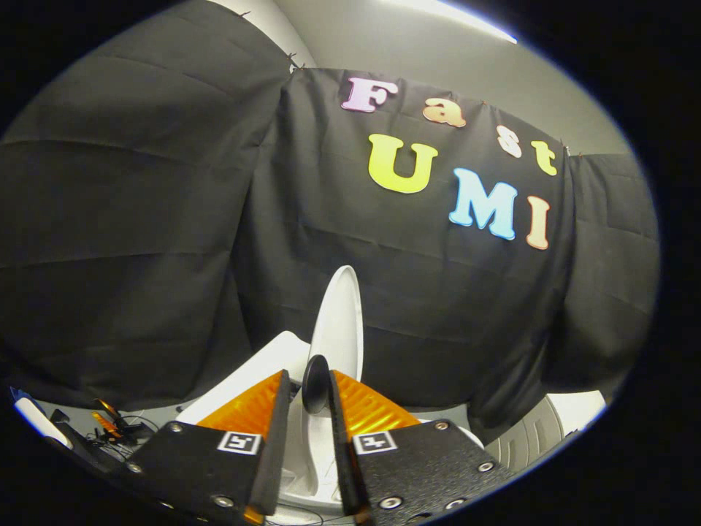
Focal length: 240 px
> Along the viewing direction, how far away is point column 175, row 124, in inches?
20.2 inches
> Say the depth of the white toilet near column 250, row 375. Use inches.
12.9 inches
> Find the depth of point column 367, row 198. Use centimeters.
106.0 centimeters
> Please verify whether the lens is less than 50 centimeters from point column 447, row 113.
No
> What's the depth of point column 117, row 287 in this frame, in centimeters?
47.9 centimeters
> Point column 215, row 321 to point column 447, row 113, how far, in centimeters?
177.0 centimeters
